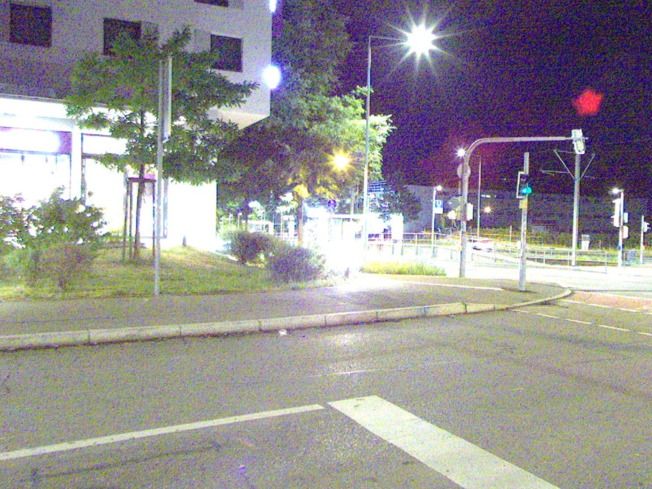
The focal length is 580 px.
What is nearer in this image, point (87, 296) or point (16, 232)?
point (87, 296)

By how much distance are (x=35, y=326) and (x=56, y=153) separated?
1429cm

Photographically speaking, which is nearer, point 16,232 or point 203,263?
point 16,232

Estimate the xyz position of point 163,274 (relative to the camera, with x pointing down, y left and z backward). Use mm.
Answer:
(602, 3450, -12410)

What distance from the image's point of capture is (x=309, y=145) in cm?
3030

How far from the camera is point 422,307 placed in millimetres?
9999

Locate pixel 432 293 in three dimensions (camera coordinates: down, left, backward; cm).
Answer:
(90, -204, -1118)

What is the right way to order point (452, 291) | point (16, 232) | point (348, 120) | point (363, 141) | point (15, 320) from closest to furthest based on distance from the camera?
point (15, 320), point (16, 232), point (452, 291), point (363, 141), point (348, 120)

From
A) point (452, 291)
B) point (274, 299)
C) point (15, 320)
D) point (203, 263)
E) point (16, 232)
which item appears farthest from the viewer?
point (203, 263)

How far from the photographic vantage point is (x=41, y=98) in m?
16.6

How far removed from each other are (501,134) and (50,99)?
15.9 m

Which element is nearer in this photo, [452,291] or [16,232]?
[16,232]

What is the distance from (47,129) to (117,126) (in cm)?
731

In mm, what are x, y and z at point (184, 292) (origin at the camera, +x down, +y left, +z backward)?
(753, 2343, -9678)

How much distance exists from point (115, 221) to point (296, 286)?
7837 mm

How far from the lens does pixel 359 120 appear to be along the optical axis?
107 feet

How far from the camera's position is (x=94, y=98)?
17.0 meters

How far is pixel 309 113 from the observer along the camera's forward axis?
32.9m

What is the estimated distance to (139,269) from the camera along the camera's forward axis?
1271 centimetres

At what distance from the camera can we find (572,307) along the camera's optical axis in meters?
11.1

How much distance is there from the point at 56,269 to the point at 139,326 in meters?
2.97

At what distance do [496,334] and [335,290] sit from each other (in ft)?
11.5

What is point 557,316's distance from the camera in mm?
9969
